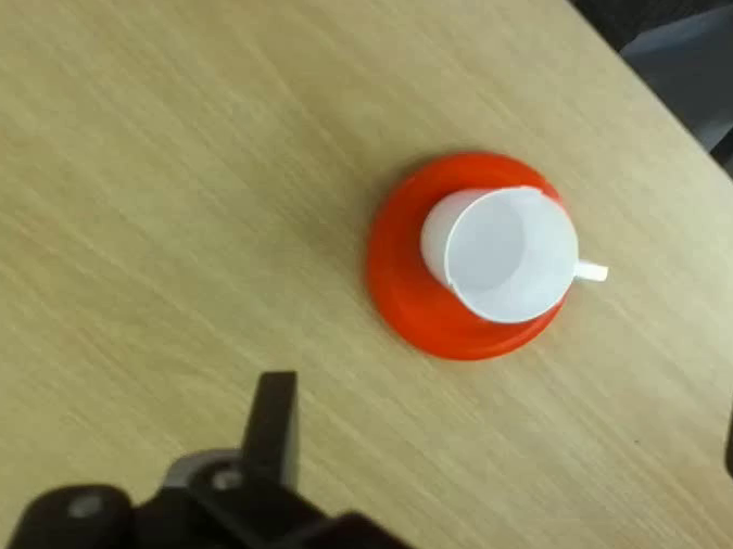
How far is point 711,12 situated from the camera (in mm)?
1013

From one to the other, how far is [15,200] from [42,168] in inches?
0.97

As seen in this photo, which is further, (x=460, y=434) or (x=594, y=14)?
(x=594, y=14)

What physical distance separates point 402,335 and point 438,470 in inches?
3.97

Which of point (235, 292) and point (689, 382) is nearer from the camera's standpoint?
point (235, 292)

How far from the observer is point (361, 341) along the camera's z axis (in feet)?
1.68

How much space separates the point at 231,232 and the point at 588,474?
0.971ft

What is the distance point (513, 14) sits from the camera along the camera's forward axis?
0.49 m

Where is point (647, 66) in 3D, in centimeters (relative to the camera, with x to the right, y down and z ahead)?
(37.5, -27.7, 107.2)

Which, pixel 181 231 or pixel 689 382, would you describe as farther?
pixel 689 382

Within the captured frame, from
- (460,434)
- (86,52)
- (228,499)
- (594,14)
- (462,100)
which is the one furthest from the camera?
(594,14)

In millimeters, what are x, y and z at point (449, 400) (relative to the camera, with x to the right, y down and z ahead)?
(55, 85, 529)

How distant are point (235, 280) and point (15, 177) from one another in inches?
5.47

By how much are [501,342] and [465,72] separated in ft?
0.56

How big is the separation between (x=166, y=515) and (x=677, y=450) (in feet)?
1.70

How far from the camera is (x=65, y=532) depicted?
0.10 m

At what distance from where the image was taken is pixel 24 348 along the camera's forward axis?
48.4cm

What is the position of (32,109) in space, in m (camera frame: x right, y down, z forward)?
(-0.191, -0.095, 0.462)

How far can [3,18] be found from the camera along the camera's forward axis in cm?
45.2

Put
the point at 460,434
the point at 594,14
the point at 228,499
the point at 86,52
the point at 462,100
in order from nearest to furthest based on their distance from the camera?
the point at 228,499, the point at 86,52, the point at 462,100, the point at 460,434, the point at 594,14

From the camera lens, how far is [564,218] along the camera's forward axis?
426 mm

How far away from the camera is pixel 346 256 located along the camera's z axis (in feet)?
1.65

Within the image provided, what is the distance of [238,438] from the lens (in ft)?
1.68
